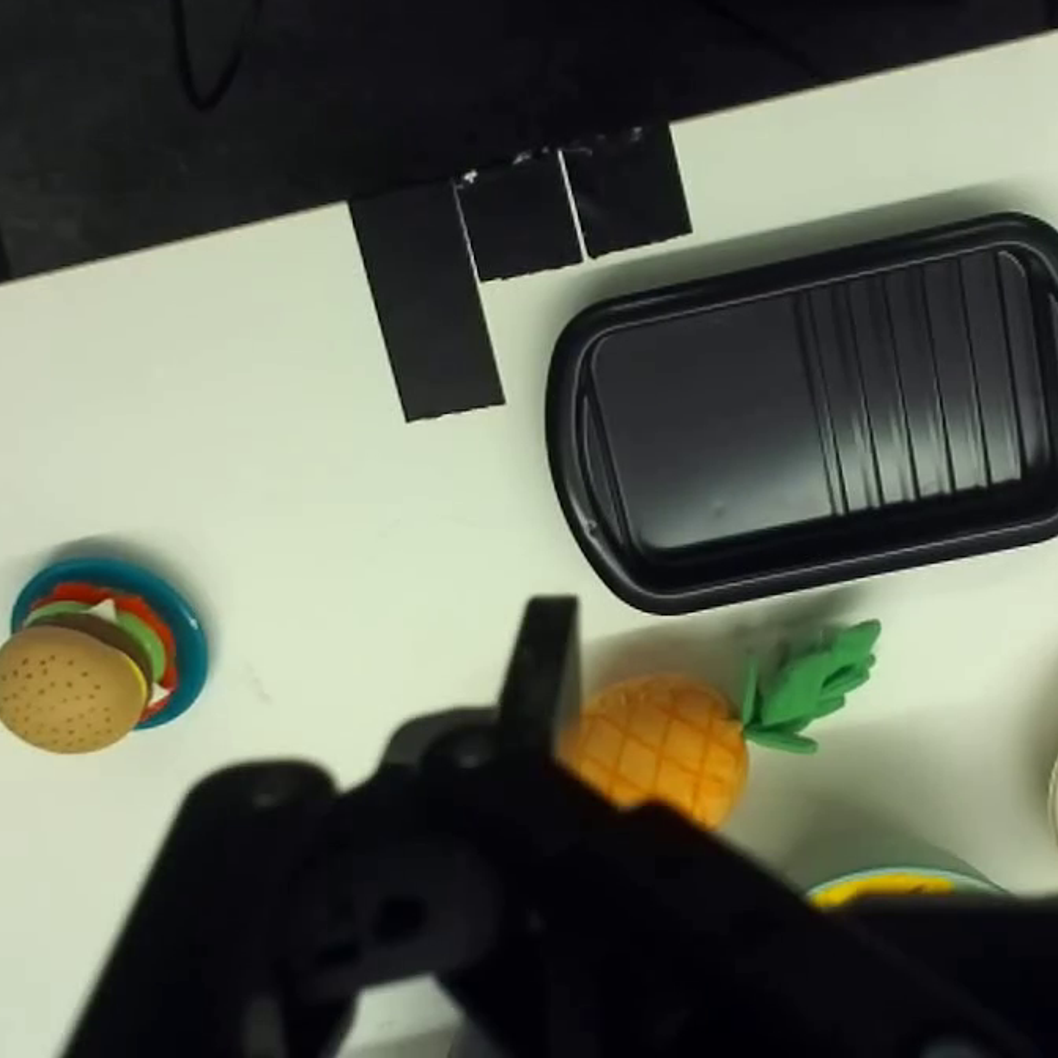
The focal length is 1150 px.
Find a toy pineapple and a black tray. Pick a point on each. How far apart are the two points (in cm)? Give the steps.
Toy pineapple: at (662, 747), depth ~ 53.4 cm
Black tray: at (710, 413), depth ~ 55.1 cm
Gap in the image plane ~ 15.7 cm
Depth gap = 55.1 - 53.4 = 1.7 cm
Distance = sqrt(gap in the image plane**2 + depth gap**2) = sqrt(15.7**2 + 1.7**2) = 15.8 cm
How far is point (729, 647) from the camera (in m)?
0.593
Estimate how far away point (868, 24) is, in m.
1.214
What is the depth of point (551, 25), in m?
1.230
